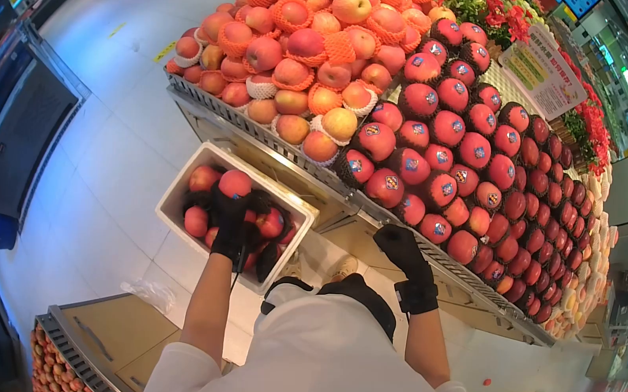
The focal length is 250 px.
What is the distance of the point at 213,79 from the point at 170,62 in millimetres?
186

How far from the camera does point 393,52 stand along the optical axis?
20.56 inches

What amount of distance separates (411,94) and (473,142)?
216 millimetres

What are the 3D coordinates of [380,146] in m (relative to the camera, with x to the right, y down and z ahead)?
(0.160, -0.122, 0.568)

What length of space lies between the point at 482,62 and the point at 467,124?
0.214 metres

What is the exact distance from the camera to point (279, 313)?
0.459 metres

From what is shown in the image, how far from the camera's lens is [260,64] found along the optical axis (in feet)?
1.701

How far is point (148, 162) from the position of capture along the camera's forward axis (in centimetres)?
164.7

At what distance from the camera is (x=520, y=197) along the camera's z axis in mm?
541

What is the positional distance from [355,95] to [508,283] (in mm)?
763

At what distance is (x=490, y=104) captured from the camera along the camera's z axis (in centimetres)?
54.9

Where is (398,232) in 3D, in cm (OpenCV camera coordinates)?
(17.8, 7.7, 49.2)

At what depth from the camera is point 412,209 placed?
60.4cm

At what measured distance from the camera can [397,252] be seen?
480mm

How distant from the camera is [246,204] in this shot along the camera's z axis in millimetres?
624

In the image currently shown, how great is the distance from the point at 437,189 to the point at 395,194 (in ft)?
0.362

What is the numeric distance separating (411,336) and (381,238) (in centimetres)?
22.4

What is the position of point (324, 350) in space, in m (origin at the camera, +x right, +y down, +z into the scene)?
(0.013, 0.211, 0.286)
